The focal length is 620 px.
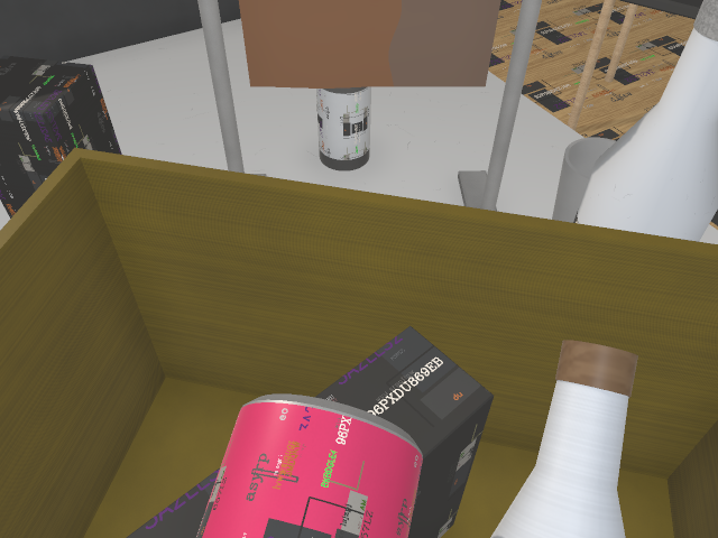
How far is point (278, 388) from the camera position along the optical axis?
474 mm

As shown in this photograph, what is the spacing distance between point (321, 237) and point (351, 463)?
6.37 inches

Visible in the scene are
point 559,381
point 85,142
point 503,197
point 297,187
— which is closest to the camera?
point 559,381

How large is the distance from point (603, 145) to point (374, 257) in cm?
30.5

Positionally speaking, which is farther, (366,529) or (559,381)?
(559,381)

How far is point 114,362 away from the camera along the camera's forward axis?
417 millimetres

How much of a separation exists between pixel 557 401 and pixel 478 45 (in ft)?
1.100

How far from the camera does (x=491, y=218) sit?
312 millimetres

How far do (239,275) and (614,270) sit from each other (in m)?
0.215

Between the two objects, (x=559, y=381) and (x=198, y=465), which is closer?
(x=559, y=381)

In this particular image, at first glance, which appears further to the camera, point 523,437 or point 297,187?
point 523,437

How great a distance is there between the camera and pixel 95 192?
0.360 meters

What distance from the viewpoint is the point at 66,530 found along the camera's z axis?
39.2 cm

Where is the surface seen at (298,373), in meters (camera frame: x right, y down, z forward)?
(-0.044, 0.076, 0.453)

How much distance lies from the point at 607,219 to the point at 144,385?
34.4cm

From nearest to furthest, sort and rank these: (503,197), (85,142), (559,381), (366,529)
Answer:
(366,529)
(559,381)
(85,142)
(503,197)

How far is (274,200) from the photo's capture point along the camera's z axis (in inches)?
13.11

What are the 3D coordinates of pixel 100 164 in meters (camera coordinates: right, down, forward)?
(-0.142, -0.058, 0.342)

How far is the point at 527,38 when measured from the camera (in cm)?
47.4

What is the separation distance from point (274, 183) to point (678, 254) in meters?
0.204

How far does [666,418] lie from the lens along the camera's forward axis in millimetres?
395

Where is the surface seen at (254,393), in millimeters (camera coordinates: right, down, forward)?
(-82, 98, 489)

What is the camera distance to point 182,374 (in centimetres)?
49.2
